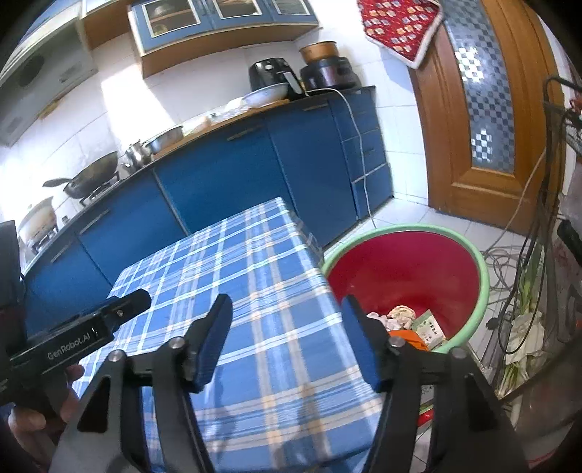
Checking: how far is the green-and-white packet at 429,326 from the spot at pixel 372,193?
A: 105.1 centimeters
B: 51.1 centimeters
A
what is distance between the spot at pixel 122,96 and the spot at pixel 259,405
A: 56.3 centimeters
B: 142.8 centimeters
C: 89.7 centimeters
B
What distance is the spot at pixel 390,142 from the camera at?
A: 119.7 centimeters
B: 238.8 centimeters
A
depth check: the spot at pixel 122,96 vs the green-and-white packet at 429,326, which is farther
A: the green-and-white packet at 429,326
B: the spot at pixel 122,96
B
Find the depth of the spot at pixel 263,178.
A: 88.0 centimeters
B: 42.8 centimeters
A
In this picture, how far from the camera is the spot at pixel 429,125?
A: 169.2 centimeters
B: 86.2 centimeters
B
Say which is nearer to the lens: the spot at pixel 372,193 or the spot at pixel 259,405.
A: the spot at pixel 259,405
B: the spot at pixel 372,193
A
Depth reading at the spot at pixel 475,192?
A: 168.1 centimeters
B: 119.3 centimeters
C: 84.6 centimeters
C
